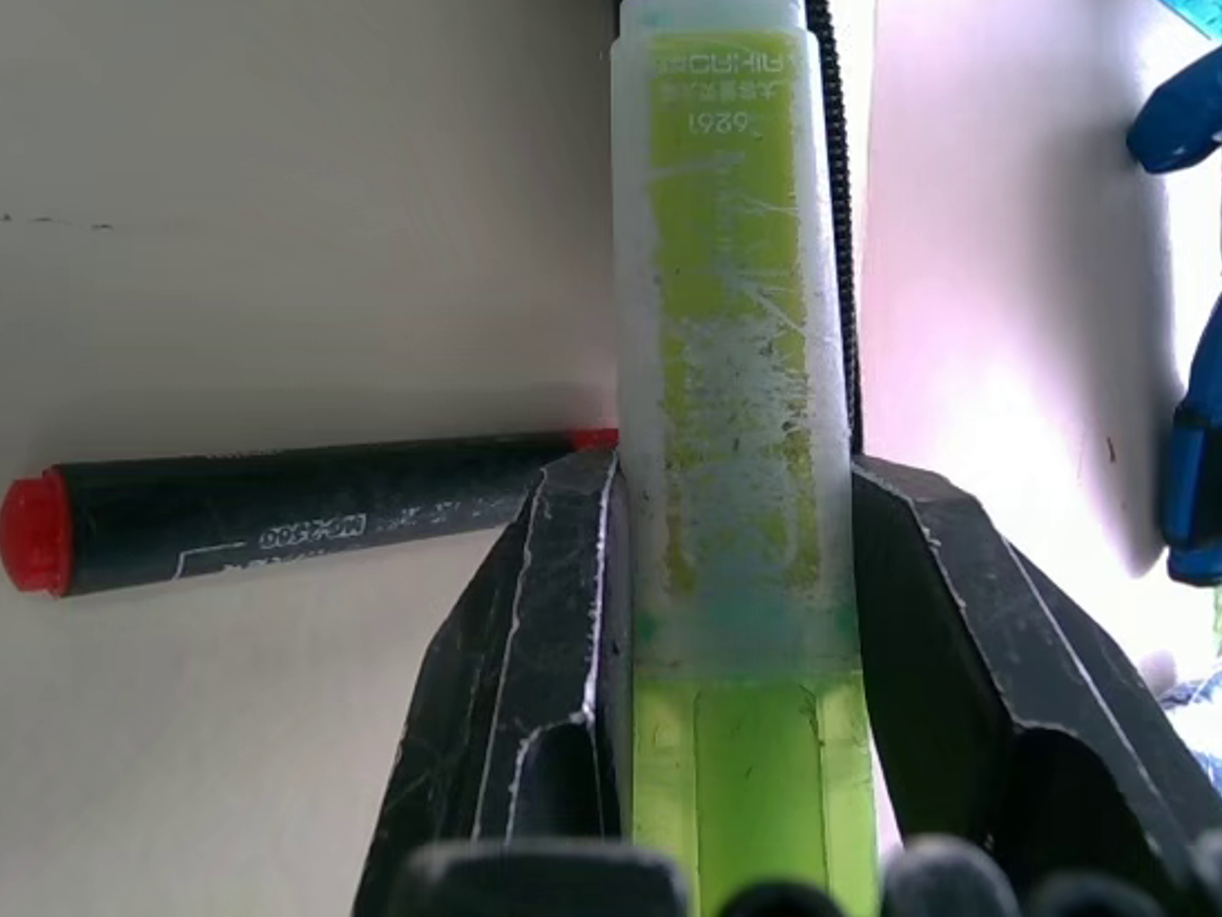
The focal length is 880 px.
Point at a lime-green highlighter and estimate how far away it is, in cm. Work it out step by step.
Location: (750, 706)
Edge pixels: (620, 457), (848, 449)
Size in the image = sqrt((848 - 620)^2 + (457 - 449)^2) = 228 px
Actual size: about 2.3 cm
Depth = focal length * actual size / size in the image = 880 * 2.3 / 228 = 8.9 cm
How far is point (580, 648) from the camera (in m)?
0.062
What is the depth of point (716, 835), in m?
0.085
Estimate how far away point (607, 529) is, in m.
0.079
